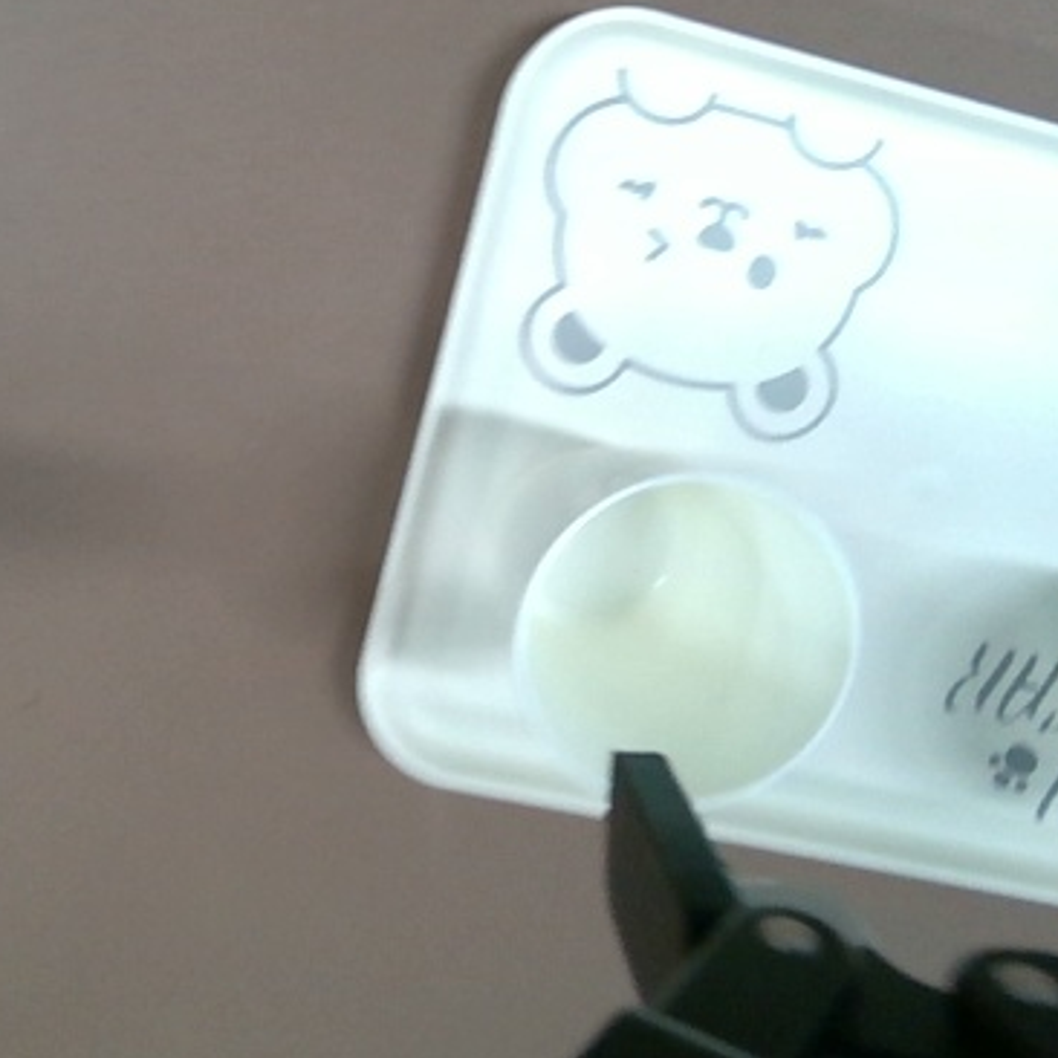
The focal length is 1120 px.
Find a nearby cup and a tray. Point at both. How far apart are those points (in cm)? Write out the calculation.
Nearby cup: at (683, 637), depth ≈ 32.4 cm
Tray: at (1053, 351), depth ≈ 32.3 cm
Gap in the image plane ≈ 13.6 cm
Depth gap = 32.4 - 32.3 = 0.1 cm
Total distance = √(gap in the image plane² + depth gap²) = √(13.6² + 0.1²) = 13.6 cm
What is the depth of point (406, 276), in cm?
31.1
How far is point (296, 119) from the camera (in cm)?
30.3
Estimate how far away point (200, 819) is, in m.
0.329
